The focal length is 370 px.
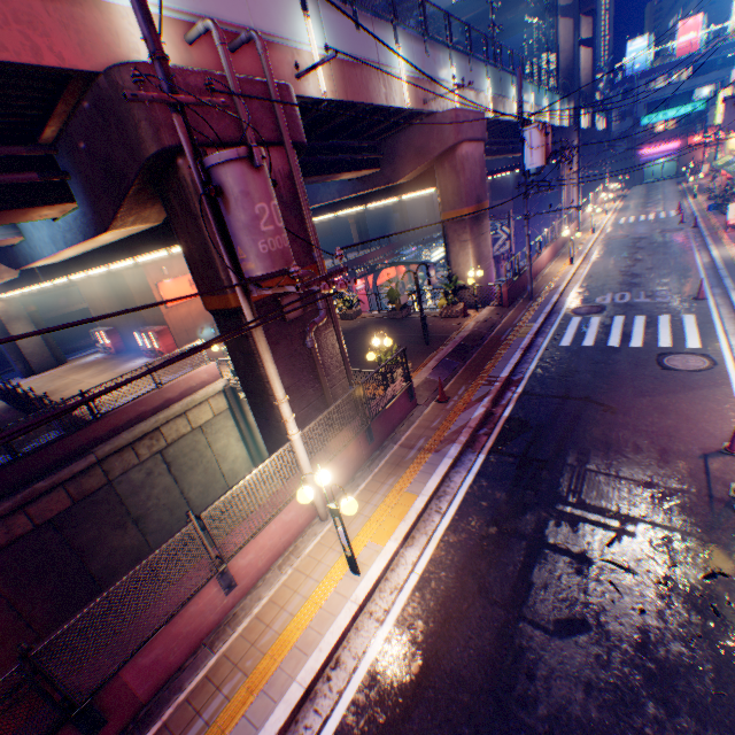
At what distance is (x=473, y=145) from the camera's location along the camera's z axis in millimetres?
17953

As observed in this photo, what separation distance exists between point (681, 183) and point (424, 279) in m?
37.7

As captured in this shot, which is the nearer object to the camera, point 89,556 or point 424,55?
point 89,556

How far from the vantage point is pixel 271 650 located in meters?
6.00

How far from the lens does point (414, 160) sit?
17.8 metres

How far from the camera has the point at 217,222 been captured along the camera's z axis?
224 inches

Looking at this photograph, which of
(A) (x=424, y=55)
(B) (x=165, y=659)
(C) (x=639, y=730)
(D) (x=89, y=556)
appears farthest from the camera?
(A) (x=424, y=55)

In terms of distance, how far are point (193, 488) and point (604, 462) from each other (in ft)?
54.0

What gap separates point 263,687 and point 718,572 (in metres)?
7.26

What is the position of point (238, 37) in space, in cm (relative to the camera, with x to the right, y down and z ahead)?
(-302, -771, 858)

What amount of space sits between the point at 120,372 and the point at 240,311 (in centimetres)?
2036

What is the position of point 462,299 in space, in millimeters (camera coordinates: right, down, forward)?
(5035, -3632, 19531)

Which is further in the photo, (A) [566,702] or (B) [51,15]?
(B) [51,15]

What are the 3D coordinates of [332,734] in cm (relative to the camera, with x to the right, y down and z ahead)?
(-48, 501, 502)

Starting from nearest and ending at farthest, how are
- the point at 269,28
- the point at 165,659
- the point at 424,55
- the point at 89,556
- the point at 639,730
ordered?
1. the point at 639,730
2. the point at 165,659
3. the point at 269,28
4. the point at 89,556
5. the point at 424,55

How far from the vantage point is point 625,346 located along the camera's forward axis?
42.5ft

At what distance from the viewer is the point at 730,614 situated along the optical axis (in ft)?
17.2

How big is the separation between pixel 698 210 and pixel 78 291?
197ft

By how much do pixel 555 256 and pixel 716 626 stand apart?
85.7ft

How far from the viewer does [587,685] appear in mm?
4895

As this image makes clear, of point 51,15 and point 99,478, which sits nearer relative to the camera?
point 51,15

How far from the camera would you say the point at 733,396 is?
9.35 meters

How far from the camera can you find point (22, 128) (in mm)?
7980
